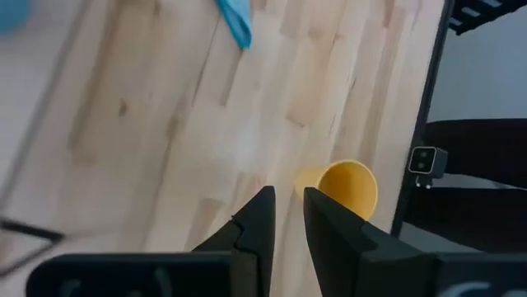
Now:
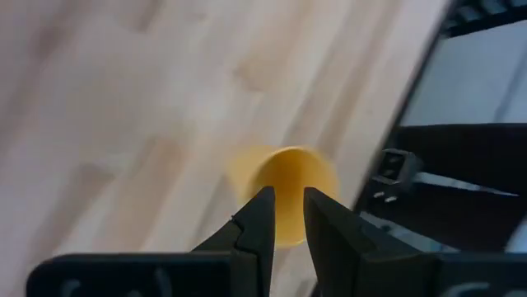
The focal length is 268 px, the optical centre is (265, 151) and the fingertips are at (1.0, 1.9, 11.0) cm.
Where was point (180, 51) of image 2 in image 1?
[248, 111]
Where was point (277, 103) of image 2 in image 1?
[320, 132]
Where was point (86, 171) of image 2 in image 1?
[205, 202]
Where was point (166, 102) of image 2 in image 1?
[245, 146]
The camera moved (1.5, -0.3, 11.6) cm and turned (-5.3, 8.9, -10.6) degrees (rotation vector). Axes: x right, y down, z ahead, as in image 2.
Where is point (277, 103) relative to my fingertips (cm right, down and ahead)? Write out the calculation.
Match in image 1: (320, 132)
Lens distortion: small
Corrected for the turn = (320, 132) rotated by (5.3, -8.9, 10.6) degrees = (283, 114)
Disparity in y = 114 - 103 = 11 px
Pixels from centre = 114 - 151 = -37 px
Depth = (focal length * move down - pixels from centre * move ahead) / disparity = (268 * (-0.3) - (-37) * 11.6) / 11 = (-80.4 - (-429.2)) / 11 = 348.8 / 11 = 31.7 cm
Right of the camera = (x - centre x) * depth / focal length = (277 - 265) * 31.7 / 268 = 1.4 cm
Down from the camera = (y - centre y) * depth / focal length = (103 - 151) * 31.7 / 268 = -5.7 cm
Offset = (right, down, depth) - fingertips = (1.4, -5.7, 31.7) - (1.0, 1.9, 11.0) = (0.4, -7.6, 20.7) cm
Is that point where the fingertips would close? no
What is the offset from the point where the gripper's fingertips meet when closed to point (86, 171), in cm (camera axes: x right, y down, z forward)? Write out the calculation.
Match in image 1: (205, 202)
Lens distortion: small
Corrected for the turn = (205, 202) rotated by (5.3, -8.9, 10.6) degrees = (154, 162)
Disparity in x = 154 - 86 = 68 px
Pixels from centre = 154 - 265 = -111 px
Depth = (focal length * move right - pixels from centre * move ahead) / disparity = (268 * 1.5 - (-111) * 11.6) / 68 = (402 - (-1287.6)) / 68 = 1689.6 / 68 = 24.8 cm
Right of the camera ~ -16.8 cm
Down from the camera ~ 1.8 cm
Offset = (right, down, depth) - fingertips = (-16.8, 1.8, 24.8) - (1.0, 1.9, 11.0) = (-17.8, -0.1, 13.8) cm
Is that point where the fingertips would close? no
